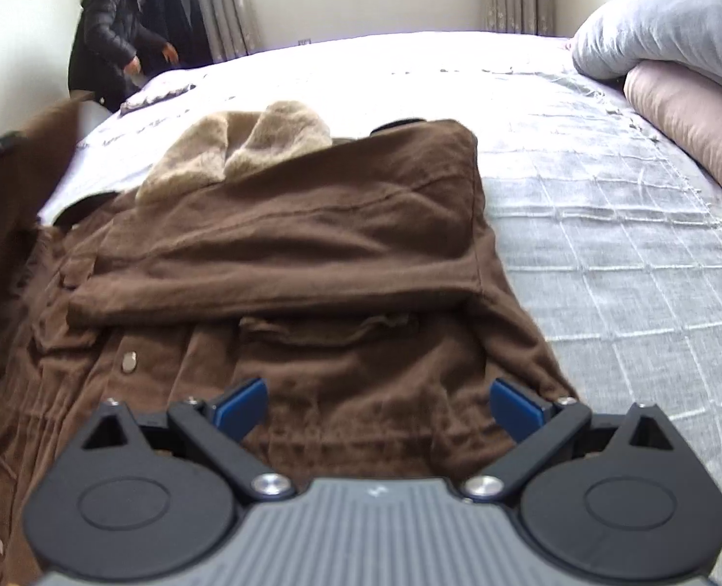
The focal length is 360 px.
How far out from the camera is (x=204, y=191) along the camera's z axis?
0.36m

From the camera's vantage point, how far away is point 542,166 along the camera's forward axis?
0.36 m

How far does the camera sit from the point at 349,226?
28.8 centimetres

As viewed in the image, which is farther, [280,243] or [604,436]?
[280,243]

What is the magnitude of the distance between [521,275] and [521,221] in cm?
7.0

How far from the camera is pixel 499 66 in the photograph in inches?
26.71

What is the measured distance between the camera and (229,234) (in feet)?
0.98

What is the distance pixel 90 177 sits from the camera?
60.7 centimetres

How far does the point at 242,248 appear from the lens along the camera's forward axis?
0.948ft

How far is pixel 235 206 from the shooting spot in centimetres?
34.2

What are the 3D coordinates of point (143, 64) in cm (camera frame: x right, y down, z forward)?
(-146.8, -152.3, 176.5)

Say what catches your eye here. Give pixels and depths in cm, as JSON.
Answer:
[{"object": "coat", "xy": [285, 293], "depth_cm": 23.7}, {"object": "bed", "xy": [616, 234], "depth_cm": 27.9}]

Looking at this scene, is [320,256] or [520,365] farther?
[320,256]

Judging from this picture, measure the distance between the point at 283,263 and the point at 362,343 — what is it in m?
0.10

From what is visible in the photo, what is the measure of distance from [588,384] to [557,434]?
159 millimetres

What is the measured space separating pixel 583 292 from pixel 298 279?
211mm

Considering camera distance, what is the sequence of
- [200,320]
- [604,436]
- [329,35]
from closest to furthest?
[604,436]
[200,320]
[329,35]

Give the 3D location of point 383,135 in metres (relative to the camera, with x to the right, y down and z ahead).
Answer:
(0.020, -0.149, 0.322)
